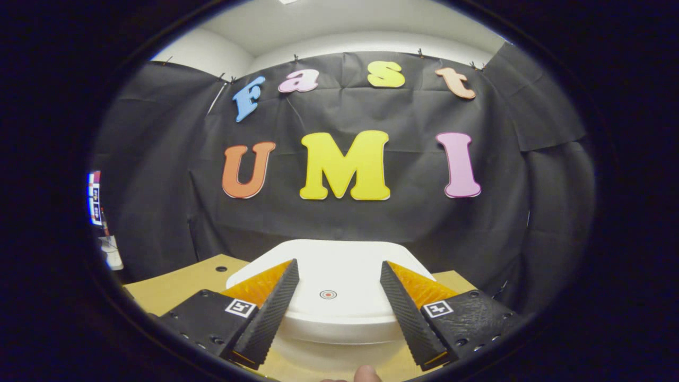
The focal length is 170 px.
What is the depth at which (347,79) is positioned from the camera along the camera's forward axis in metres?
0.600

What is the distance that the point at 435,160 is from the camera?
1.782ft

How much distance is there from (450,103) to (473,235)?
637 mm

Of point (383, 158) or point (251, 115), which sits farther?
point (251, 115)

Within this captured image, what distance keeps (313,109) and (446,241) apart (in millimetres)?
831

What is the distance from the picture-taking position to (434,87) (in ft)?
1.687

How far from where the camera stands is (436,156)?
542 mm

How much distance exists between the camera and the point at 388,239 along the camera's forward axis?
0.607 metres

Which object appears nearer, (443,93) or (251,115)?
(443,93)

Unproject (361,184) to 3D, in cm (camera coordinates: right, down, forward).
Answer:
(7.4, -4.8, 61.8)

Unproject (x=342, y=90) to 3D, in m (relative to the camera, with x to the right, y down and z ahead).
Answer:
(0.005, -0.519, 0.607)

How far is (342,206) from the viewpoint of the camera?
63.9cm

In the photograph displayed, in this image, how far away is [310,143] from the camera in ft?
2.116

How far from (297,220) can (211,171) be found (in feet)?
2.048

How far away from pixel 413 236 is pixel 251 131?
89.8 cm

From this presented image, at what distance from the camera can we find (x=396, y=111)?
571 mm

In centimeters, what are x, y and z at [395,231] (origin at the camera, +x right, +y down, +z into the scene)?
(20.4, 14.9, 59.9)

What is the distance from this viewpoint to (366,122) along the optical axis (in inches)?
23.51

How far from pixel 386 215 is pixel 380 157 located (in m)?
0.242

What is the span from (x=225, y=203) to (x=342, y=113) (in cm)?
75.8

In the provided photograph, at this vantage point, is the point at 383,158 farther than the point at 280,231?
No
